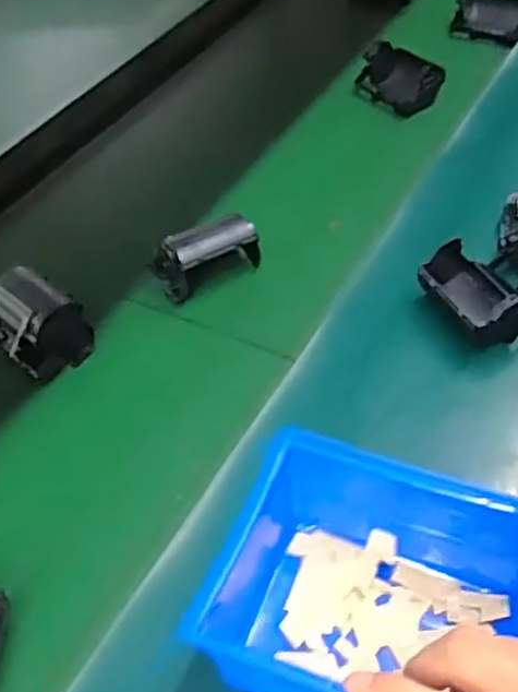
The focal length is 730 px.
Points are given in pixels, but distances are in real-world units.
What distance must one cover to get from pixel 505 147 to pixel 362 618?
0.414 meters

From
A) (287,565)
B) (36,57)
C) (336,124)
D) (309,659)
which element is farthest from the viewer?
(36,57)

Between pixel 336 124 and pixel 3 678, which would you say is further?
pixel 336 124

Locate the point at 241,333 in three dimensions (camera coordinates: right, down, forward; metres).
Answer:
(-0.012, -0.008, 0.500)

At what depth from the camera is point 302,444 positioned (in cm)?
33.3

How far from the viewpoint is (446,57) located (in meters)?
0.764

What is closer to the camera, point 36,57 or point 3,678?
point 3,678

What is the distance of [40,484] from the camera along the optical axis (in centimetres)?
41.9

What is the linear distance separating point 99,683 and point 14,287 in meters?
0.264

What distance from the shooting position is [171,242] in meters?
0.503

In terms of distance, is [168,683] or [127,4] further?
[127,4]

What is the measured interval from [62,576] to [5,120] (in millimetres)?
749

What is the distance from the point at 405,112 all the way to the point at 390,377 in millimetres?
328

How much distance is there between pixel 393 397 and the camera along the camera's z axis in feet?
1.465

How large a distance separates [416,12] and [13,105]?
51.9cm

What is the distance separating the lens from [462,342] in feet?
1.516

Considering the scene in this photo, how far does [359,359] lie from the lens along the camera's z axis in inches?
17.85

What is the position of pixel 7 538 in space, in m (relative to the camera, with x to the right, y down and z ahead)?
(-0.137, 0.105, 0.398)

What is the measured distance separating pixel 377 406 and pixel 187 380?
12.2cm

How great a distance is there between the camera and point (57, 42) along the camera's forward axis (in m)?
0.992

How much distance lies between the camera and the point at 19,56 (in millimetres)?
966

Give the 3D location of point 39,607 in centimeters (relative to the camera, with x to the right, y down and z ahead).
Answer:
(-11.4, 13.6, 37.8)

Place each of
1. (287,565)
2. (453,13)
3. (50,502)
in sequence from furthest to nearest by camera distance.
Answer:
(453,13)
(50,502)
(287,565)
